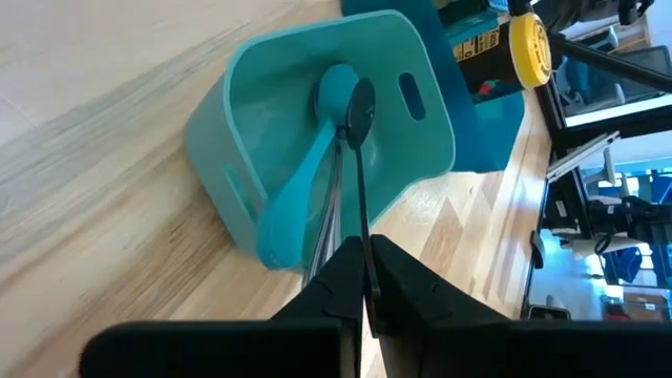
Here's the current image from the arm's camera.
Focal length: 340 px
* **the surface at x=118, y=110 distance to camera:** 14.2 centimeters
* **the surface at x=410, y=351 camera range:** 6.5 centimeters
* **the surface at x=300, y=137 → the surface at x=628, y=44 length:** 450.9 centimeters
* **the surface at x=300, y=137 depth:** 21.1 centimeters
